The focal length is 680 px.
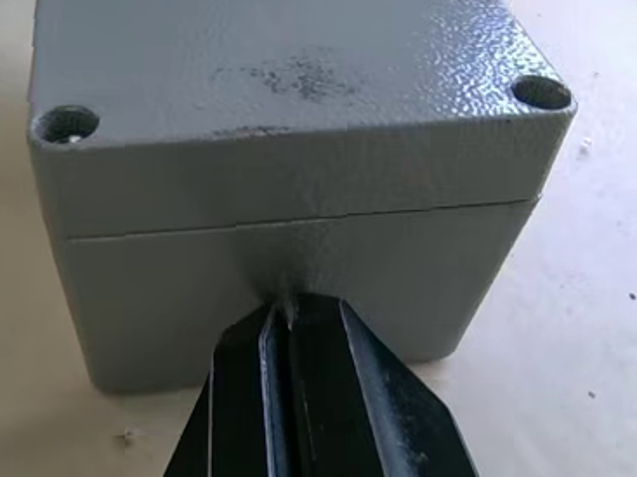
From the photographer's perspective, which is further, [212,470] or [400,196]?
[400,196]

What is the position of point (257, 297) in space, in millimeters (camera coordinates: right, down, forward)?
(-9, 9, 102)

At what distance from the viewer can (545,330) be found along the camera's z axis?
0.146 meters

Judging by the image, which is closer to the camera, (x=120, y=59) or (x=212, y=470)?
(x=212, y=470)

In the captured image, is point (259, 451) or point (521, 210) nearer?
point (259, 451)

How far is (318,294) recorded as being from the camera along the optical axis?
105mm

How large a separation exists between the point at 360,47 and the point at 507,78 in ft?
0.066

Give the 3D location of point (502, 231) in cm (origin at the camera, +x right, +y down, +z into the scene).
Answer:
(2.7, -0.1, 10.5)

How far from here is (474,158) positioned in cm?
9.3

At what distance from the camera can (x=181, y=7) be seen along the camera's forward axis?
0.103m

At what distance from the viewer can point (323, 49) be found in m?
0.098

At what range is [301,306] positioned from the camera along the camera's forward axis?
0.314 feet

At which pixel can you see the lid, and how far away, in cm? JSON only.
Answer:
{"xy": [287, 39], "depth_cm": 9.9}

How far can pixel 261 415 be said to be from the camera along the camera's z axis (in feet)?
0.239

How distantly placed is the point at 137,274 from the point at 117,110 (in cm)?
2.5

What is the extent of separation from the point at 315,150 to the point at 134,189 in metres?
0.024

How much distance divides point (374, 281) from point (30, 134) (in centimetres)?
5.4

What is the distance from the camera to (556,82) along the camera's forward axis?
0.312 feet
